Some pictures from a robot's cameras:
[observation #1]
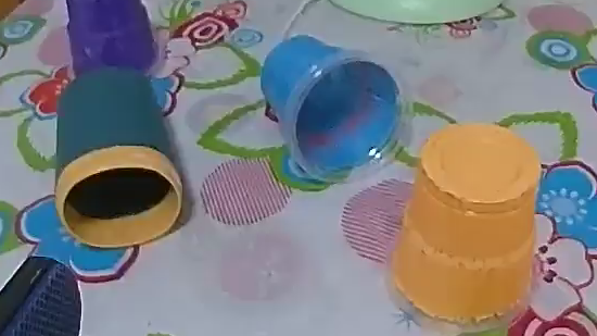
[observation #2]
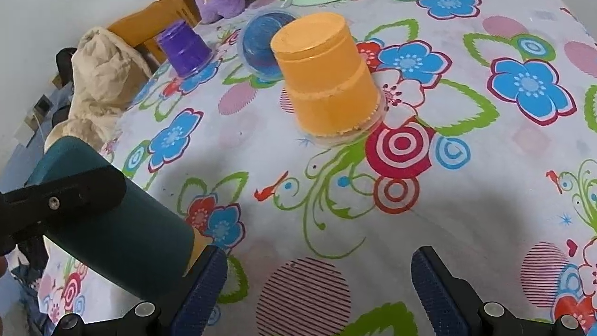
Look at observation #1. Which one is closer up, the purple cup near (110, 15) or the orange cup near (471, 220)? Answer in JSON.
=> {"value": "orange cup"}
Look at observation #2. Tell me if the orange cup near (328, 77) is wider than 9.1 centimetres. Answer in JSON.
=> {"value": false}
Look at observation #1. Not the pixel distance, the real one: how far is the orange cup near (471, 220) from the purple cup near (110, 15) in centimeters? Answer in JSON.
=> {"value_cm": 29.4}
